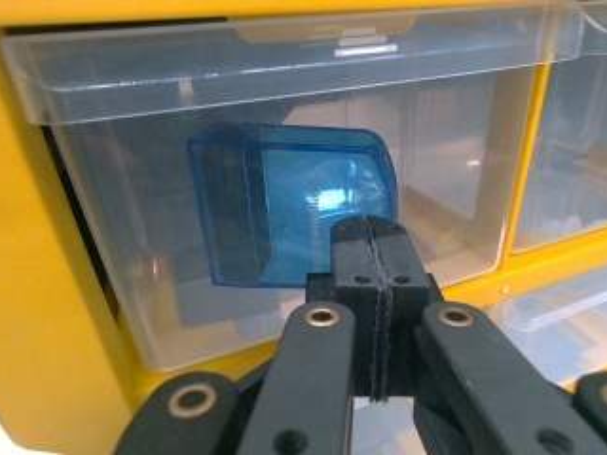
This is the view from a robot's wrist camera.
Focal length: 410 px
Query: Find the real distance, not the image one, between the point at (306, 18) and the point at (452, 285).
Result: 9.5 centimetres
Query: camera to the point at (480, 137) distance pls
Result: 12.2 centimetres
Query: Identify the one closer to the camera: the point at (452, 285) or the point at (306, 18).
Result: the point at (306, 18)
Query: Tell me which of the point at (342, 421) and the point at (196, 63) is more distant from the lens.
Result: the point at (196, 63)
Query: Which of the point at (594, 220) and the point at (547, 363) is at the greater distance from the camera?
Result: the point at (547, 363)
